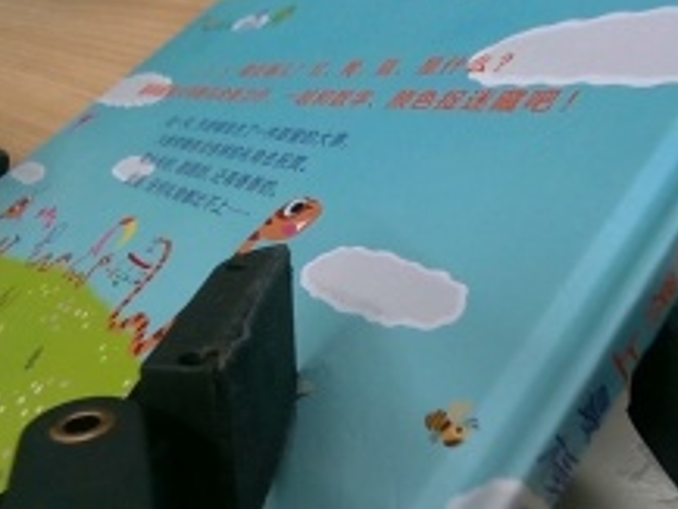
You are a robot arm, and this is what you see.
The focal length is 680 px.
Taking depth into account, the point at 379,179 and the point at 598,501 are 7.2 cm apart.
Taking depth into account, the point at 613,270 and the point at 492,32 are 9.6 cm apart.
Taking depth into account, the point at 285,32 and the point at 76,213 are 8.8 cm apart.
Out of the point at 76,213 and the point at 598,501, the one further from the camera is the point at 76,213.
Seen from the camera, the point at 492,32 lies at a depth of 15.8 cm.
